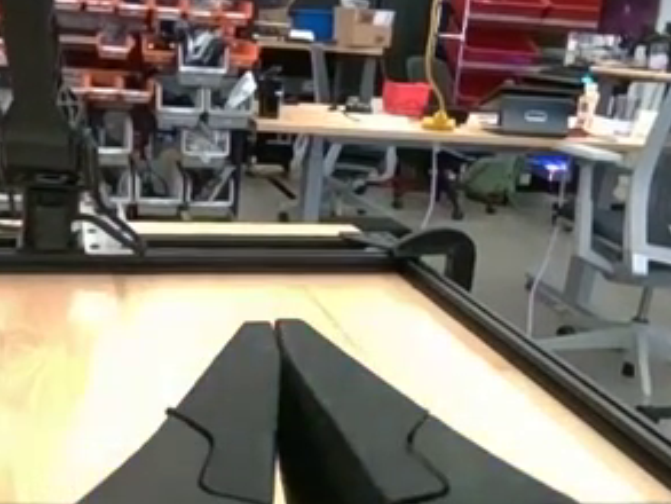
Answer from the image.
Let me check the distance from point (344, 124) to point (466, 113). Report lengths in feet.
2.0
Let me check the distance from point (667, 367) to point (626, 21). Report lengths in feet.
6.4
Let me check the distance from point (337, 122) to point (237, 232). Report lengths in feet.
5.3
Which has more distance from the camera: point (337, 122) or point (466, 113)?
point (466, 113)
What's the depth of point (667, 367) in this frame? Report lengths in feet.
8.9
which is deeper point (408, 74) or point (344, 124)
point (408, 74)
